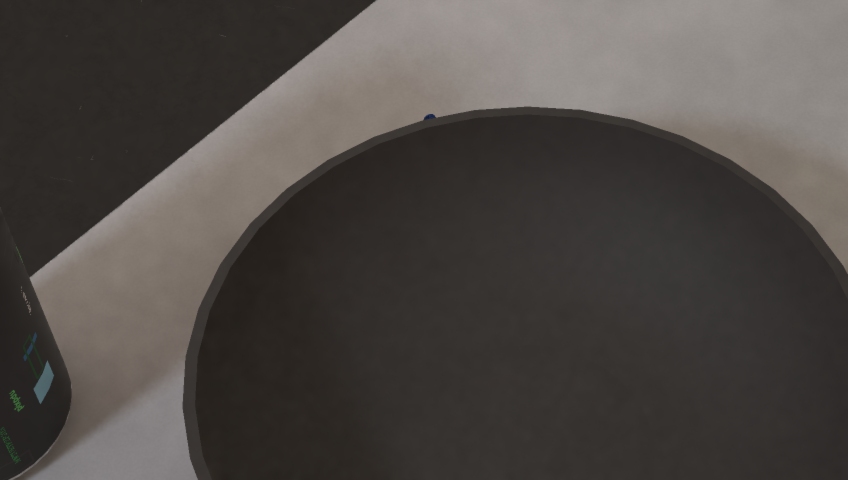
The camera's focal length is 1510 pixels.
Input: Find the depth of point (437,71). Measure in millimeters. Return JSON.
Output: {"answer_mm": 493}
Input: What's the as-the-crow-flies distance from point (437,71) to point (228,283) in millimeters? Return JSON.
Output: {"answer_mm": 137}
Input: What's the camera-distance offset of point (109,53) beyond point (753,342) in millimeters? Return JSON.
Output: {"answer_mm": 1156}
